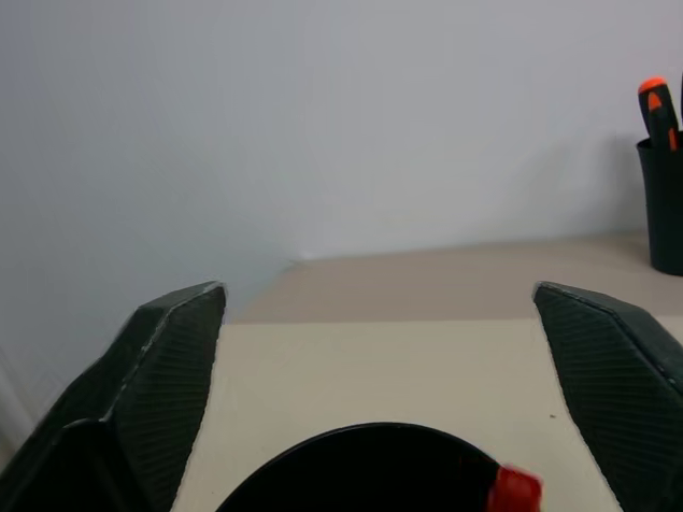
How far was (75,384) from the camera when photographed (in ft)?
0.200

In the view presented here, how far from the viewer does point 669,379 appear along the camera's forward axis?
6.0 cm

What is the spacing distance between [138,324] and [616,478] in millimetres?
84

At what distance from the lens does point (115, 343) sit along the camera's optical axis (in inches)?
2.65

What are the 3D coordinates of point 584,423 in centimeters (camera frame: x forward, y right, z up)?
(8.0, 4.6, -3.2)

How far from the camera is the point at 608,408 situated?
7.2 cm

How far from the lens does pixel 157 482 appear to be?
0.211ft

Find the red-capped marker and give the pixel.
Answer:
[515,493]

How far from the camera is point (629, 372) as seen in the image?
67 millimetres

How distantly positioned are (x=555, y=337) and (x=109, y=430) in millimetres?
85

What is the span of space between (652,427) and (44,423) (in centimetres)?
8.6

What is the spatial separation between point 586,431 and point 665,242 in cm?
40.9

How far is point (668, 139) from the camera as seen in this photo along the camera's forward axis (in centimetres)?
36.1

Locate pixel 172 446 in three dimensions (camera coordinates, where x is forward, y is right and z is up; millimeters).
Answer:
(69, -27, -31)

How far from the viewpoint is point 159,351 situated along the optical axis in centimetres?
6.7
